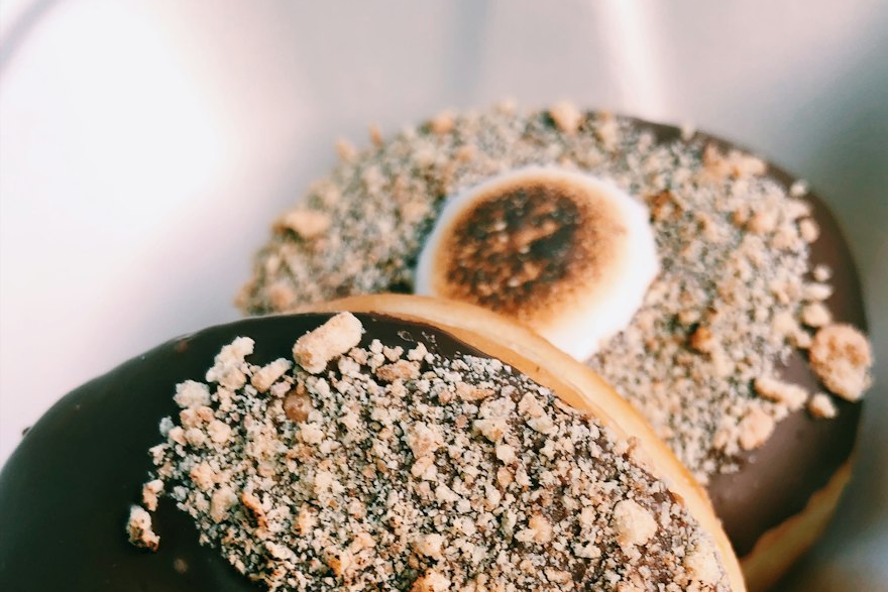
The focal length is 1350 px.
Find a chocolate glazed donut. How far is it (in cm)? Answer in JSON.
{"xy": [519, 143], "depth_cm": 19.6}
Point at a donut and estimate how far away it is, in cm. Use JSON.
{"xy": [621, 287], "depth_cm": 17.3}
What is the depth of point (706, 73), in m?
0.207
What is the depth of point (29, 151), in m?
0.194
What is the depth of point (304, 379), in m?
0.142
